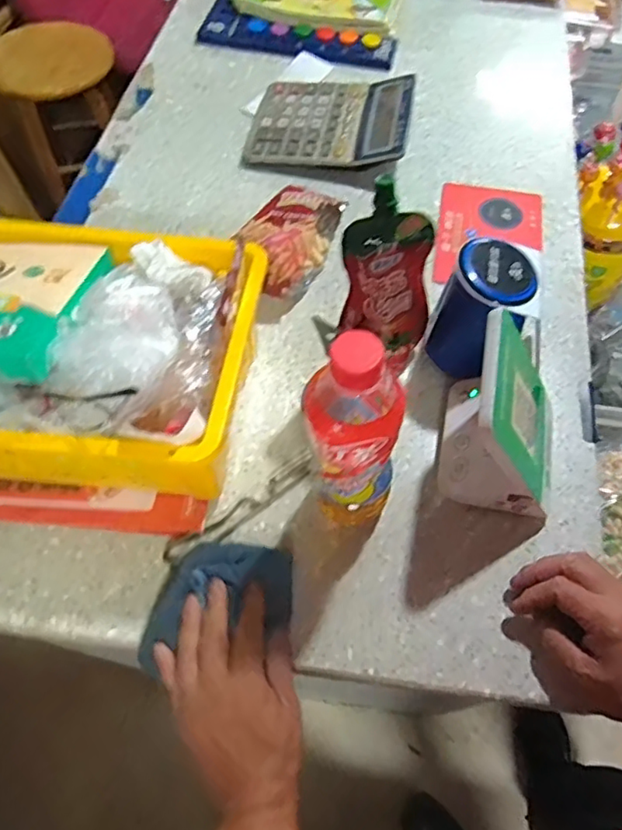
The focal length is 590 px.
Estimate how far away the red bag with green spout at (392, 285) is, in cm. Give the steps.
Edge pixels: (387, 173), (399, 373)
True size ≈ 16.7 cm
Size in pixels = √((399 − 387)² + (373 − 173)²) = 200 px
Distance from the camera = focal length × true size ÷ size in pixels = 590 × 16.7 ÷ 200 = 49.3 cm
